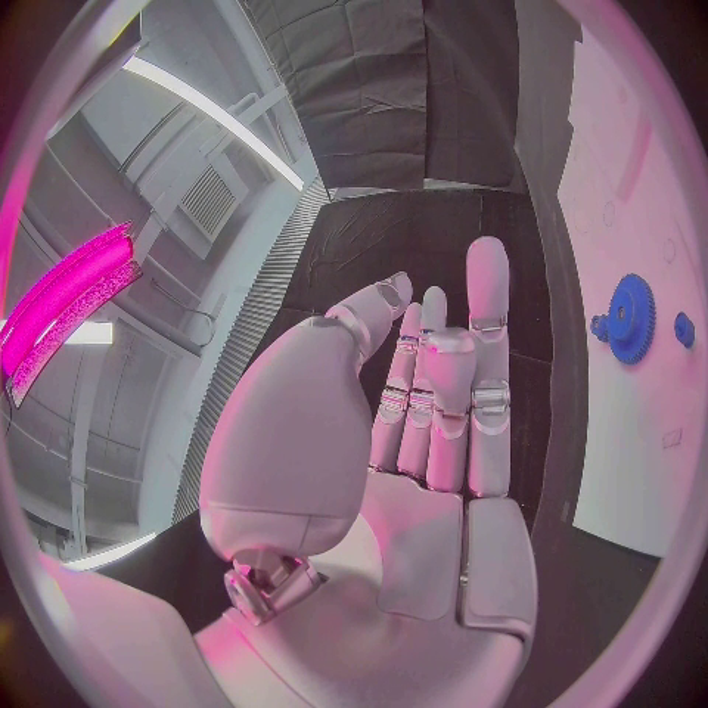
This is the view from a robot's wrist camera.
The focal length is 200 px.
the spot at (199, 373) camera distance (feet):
4
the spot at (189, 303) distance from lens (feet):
5
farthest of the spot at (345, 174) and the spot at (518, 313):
spot at (345, 174)
